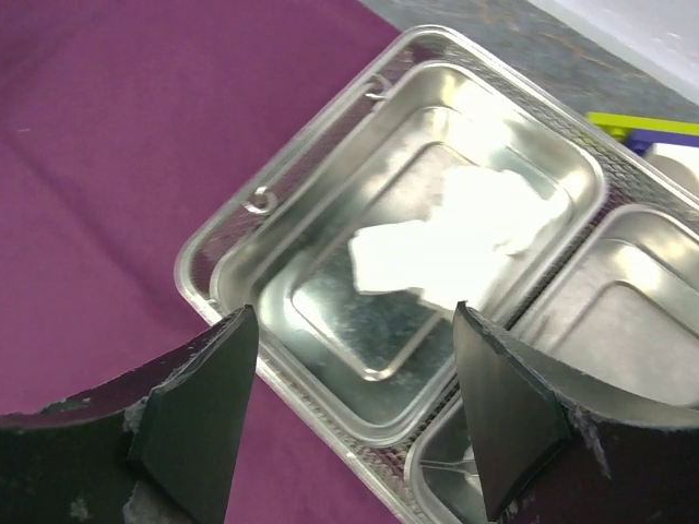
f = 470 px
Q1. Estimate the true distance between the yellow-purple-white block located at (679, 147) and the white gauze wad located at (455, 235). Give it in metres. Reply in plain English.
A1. A straight line from the yellow-purple-white block located at (679, 147) to the white gauze wad located at (455, 235) would be 0.167 metres long.

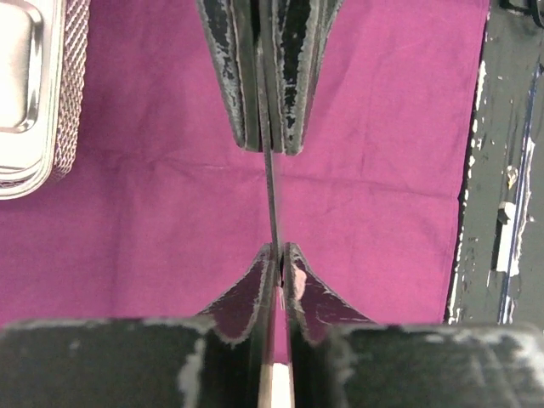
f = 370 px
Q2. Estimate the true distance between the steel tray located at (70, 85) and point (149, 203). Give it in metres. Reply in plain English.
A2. A straight line from the steel tray located at (70, 85) to point (149, 203) would be 0.100 metres long.

